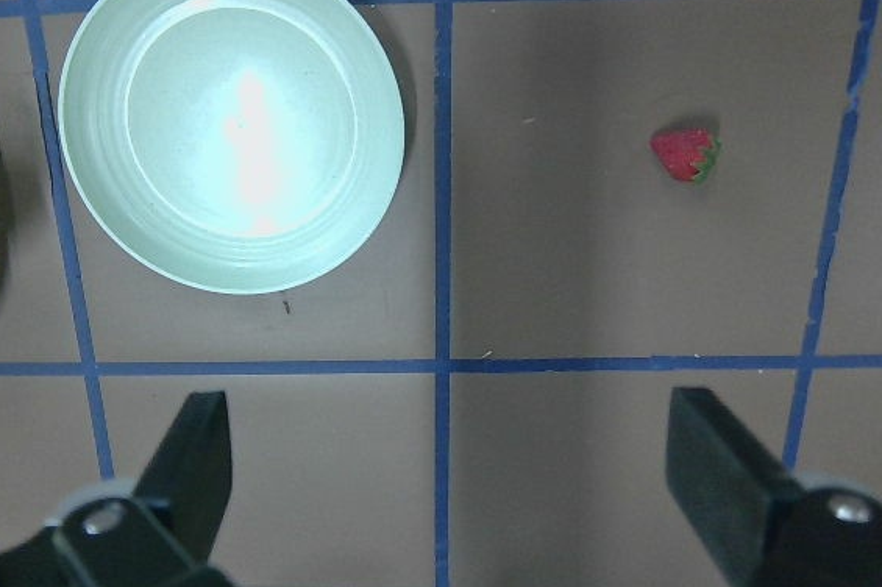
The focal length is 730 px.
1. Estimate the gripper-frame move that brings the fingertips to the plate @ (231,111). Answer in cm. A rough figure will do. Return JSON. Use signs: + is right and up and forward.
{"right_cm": -11, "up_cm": 5, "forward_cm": 28}
